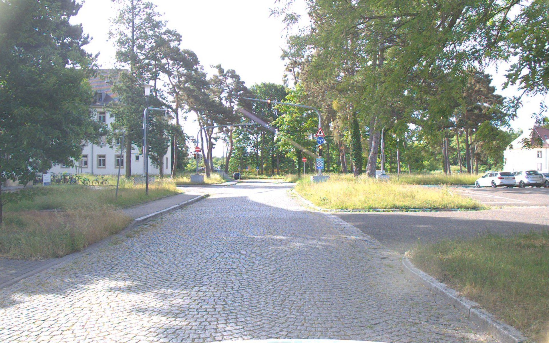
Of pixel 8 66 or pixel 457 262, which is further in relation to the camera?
pixel 8 66

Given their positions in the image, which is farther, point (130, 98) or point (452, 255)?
point (130, 98)

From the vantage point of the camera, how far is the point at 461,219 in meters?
14.3

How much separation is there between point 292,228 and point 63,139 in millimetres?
6749

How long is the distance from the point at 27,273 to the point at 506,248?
25.9 feet

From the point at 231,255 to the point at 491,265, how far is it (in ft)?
14.4

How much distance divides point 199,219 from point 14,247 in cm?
637

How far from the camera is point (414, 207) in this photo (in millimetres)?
18713

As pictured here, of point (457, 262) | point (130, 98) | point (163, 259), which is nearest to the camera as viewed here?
point (457, 262)

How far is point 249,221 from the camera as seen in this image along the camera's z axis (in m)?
13.8

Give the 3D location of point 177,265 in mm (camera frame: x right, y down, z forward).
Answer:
(-1671, 1516, 7580)

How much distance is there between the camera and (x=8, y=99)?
10.8 meters

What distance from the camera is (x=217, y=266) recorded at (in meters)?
7.46

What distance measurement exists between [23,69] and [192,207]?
9.76 meters

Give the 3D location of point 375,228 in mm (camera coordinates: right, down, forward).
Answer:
(2599, 1551, 12504)

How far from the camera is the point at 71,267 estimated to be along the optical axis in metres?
7.86

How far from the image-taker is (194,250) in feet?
29.1

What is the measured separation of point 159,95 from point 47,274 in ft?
152

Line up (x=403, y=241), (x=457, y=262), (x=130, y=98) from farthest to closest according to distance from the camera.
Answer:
1. (x=130, y=98)
2. (x=403, y=241)
3. (x=457, y=262)

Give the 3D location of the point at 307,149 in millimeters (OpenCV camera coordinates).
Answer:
(4489, -2767, 71728)

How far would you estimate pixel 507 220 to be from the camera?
1381 cm

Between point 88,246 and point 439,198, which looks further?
point 439,198

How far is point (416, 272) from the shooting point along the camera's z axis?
7.10 meters
